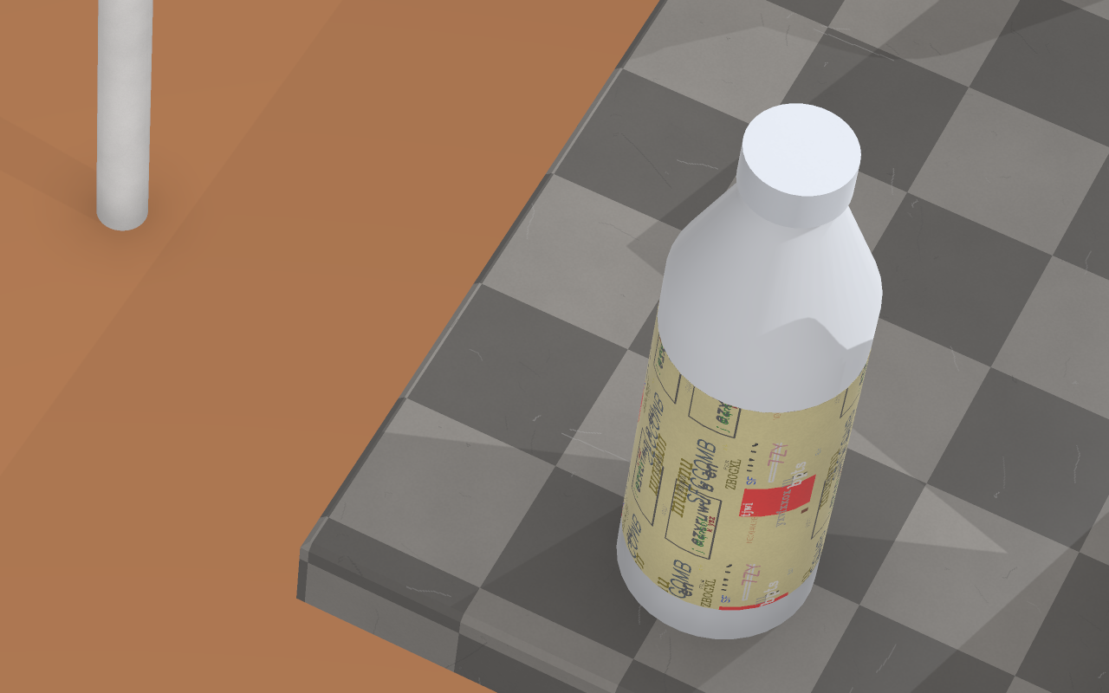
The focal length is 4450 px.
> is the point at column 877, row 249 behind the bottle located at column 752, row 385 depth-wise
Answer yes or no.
yes
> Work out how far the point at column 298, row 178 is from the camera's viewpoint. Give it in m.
2.44 metres
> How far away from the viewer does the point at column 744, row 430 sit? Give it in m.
1.16 metres
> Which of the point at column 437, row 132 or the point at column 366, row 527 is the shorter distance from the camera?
the point at column 366, row 527
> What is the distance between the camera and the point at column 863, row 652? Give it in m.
1.25 metres
